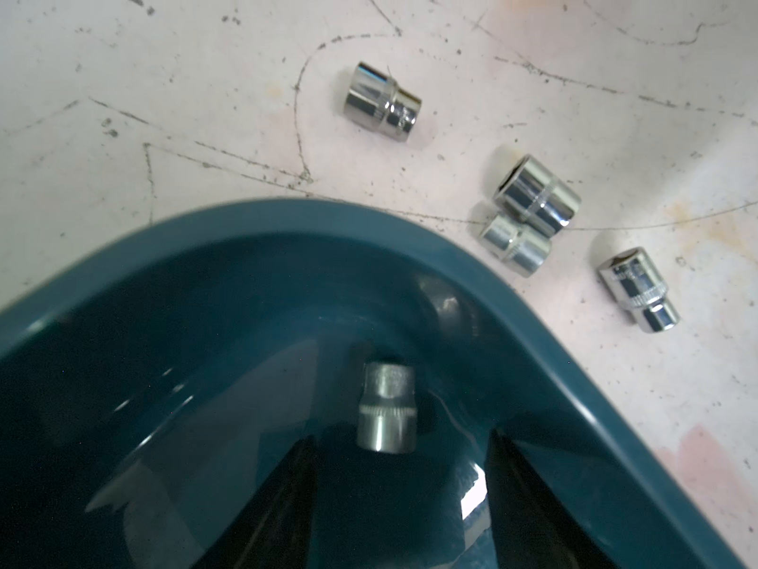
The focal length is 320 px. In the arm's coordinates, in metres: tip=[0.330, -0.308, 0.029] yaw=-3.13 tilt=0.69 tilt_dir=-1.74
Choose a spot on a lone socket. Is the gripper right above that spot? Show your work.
Lone socket: pixel (387, 411)
Spot straight below the gripper: (403, 457)
Gap right in the image ~ -0.005 m
Gap up in the image ~ 0.013 m
Image right, in the arm's axes = (cos(yaw), sin(yaw)) = (cos(-3.13), sin(-3.13)) = (-1.000, -0.012)
Image up, in the arm's axes = (-sin(yaw), cos(yaw)) = (0.012, -1.000)
Move = gap right * image right + gap up * image up = -0.005 * (-1.000, -0.012) + 0.013 * (0.012, -1.000) = (0.005, -0.013) m
Target = tip + move = (0.330, -0.308) + (0.005, -0.013) = (0.335, -0.321) m
Length of the move = sqrt(0.005**2 + (-0.013)**2) = 0.014 m
Lined up (within 0.02 m)? 0.014 < 0.02, so yes
